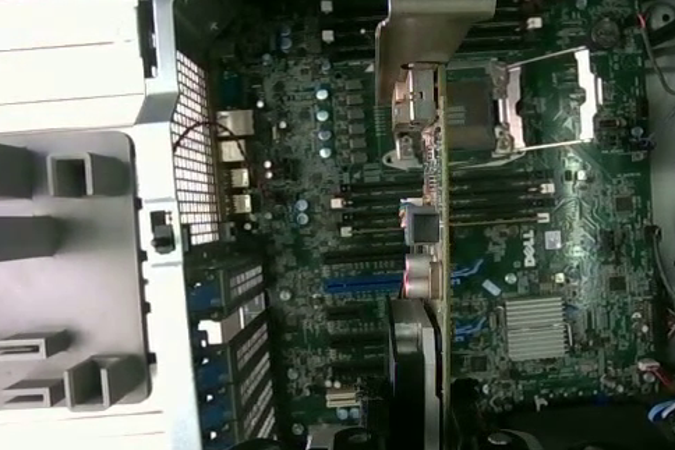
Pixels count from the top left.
### If you faced the camera, which of your ears, right or left, would be farther from the finned heatsink?
A: right
B: left
A

### For a person standing where the camera is and facing the same way, which hand, left or right, is farther from the processor socket?
A: right
B: left
B

### If the camera pans left, will the finned heatsink drift toward the middle of the frame?
A: no
B: yes
A

### If y increases upward from the bottom of the image, is the y of the finned heatsink minus the y of the processor socket positive or negative?
A: negative
B: positive
A

